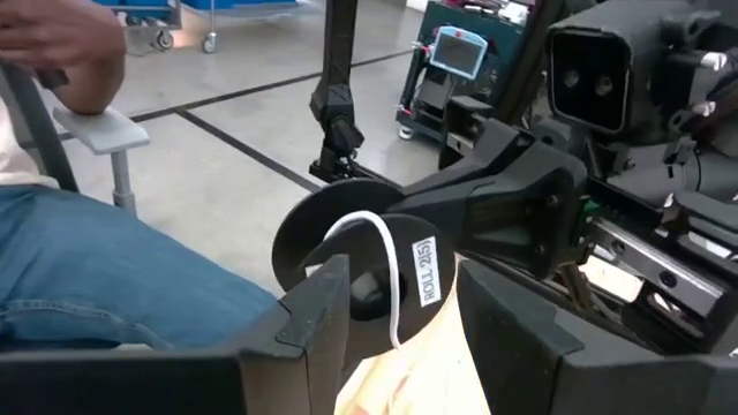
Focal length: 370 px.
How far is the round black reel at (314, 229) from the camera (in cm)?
15.1
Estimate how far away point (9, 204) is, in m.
0.590
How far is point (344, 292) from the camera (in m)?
0.090
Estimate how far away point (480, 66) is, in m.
2.078
